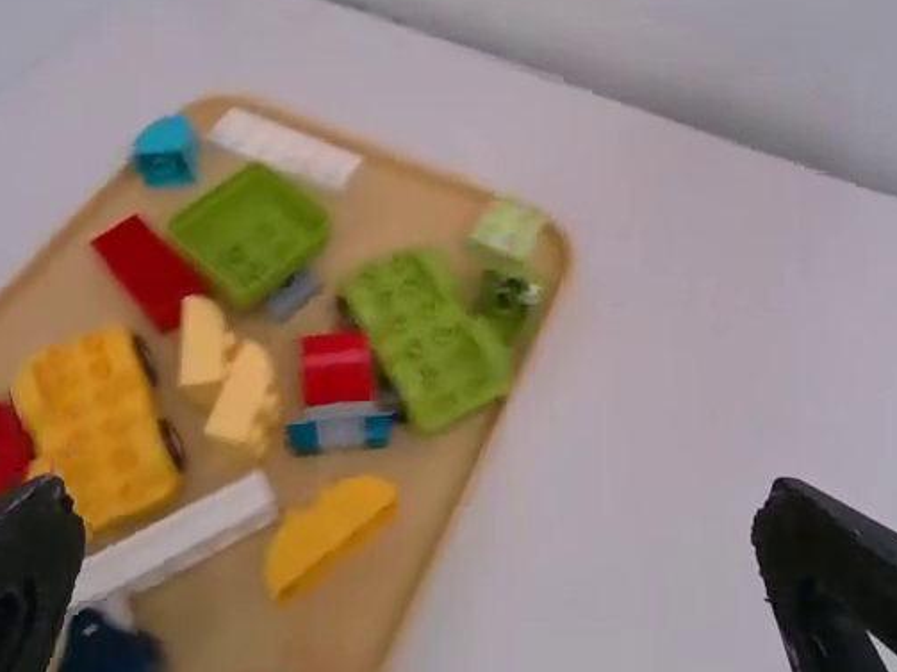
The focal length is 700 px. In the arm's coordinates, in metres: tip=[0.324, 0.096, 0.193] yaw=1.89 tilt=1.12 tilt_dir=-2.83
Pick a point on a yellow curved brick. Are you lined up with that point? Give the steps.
Yellow curved brick: pixel (327, 532)
Where the gripper would land if it went straight down: below the image
Offset right in the image ≈ -0.032 m
Offset up in the image ≈ 0.058 m
Image right, in the arm's axes = (cos(yaw), sin(yaw)) = (cos(1.89), sin(1.89)) = (-0.314, 0.949)
Image up, in the arm's axes = (-sin(yaw), cos(yaw)) = (-0.949, -0.314)
Move = offset right × image right + offset up × image up = -0.032 × (-0.314, 0.949) + 0.058 × (-0.949, -0.314) = (-0.045, -0.049) m
Target = tip + move = (0.324, 0.096) + (-0.045, -0.049) = (0.279, 0.047) m
Distance to move = √((-0.045)² + (-0.049)²) = 0.067 m
Lined up (within 0.02 m)? 0.067 ≥ 0.02, so no
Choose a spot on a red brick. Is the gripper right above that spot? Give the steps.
Red brick: pixel (339, 368)
Where the gripper would land if it went straight down: below the image
Offset right in the image ≈ -0.031 m
Offset up in the image ≈ 0.133 m
Image right, in the arm's axes = (cos(yaw), sin(yaw)) = (cos(1.89), sin(1.89)) = (-0.314, 0.949)
Image up, in the arm's axes = (-sin(yaw), cos(yaw)) = (-0.949, -0.314)
Move = offset right × image right + offset up × image up = -0.031 × (-0.314, 0.949) + 0.133 × (-0.949, -0.314) = (-0.116, -0.071) m
Target = tip + move = (0.324, 0.096) + (-0.116, -0.071) = (0.208, 0.025) m
Distance to move = √((-0.116)² + (-0.071)²) = 0.136 m
Lined up (within 0.02 m)? 0.136 ≥ 0.02, so no
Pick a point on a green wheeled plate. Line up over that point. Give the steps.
Green wheeled plate: pixel (427, 337)
Where the gripper would land if it went straight down: below the image
Offset right in the image ≈ 0.011 m
Offset up in the image ≈ 0.150 m
Image right, in the arm's axes = (cos(yaw), sin(yaw)) = (cos(1.89), sin(1.89)) = (-0.314, 0.949)
Image up, in the arm's axes = (-sin(yaw), cos(yaw)) = (-0.949, -0.314)
Move = offset right × image right + offset up × image up = 0.011 × (-0.314, 0.949) + 0.150 × (-0.949, -0.314) = (-0.146, -0.037) m
Target = tip + move = (0.324, 0.096) + (-0.146, -0.037) = (0.178, 0.059) m
Distance to move = √((-0.146)² + (-0.037)²) = 0.151 m
Lined up before moving (within 0.02 m)? 0.151 ≥ 0.02, so no
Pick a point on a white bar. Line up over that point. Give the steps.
White bar: pixel (179, 535)
Where the gripper would land if it went straight down: below the image
Offset right in the image ≈ -0.090 m
Offset up in the image ≈ 0.054 m
Image right, in the arm's axes = (cos(yaw), sin(yaw)) = (cos(1.89), sin(1.89)) = (-0.314, 0.949)
Image up, in the arm's axes = (-sin(yaw), cos(yaw)) = (-0.949, -0.314)
Move = offset right × image right + offset up × image up = -0.090 × (-0.314, 0.949) + 0.054 × (-0.949, -0.314) = (-0.023, -0.102) m
Target = tip + move = (0.324, 0.096) + (-0.023, -0.102) = (0.301, -0.006) m
Distance to move = √((-0.023)² + (-0.102)²) = 0.105 m
Lined up before moving (within 0.02 m)? 0.105 ≥ 0.02, so no
